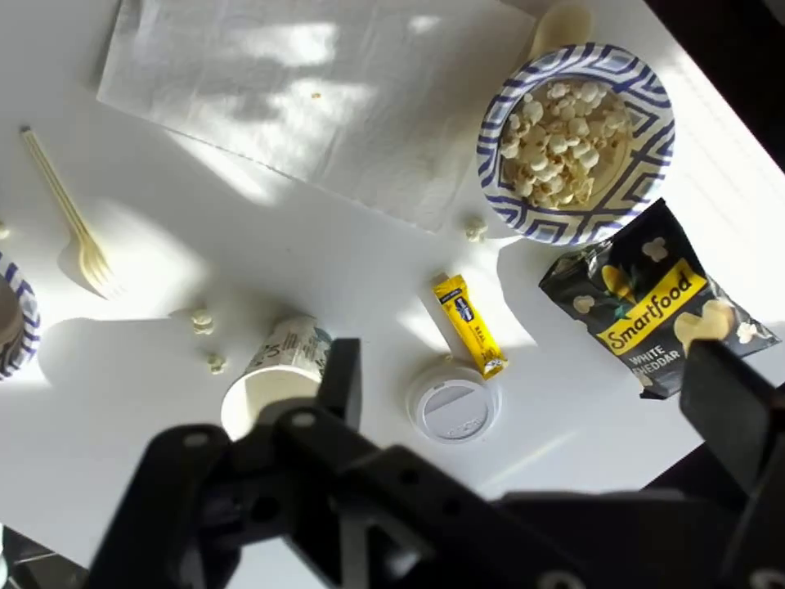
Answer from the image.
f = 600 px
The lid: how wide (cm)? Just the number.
8.2
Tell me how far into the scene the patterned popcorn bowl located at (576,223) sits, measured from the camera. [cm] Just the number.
49.3
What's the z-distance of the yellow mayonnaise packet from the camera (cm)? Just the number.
52.5
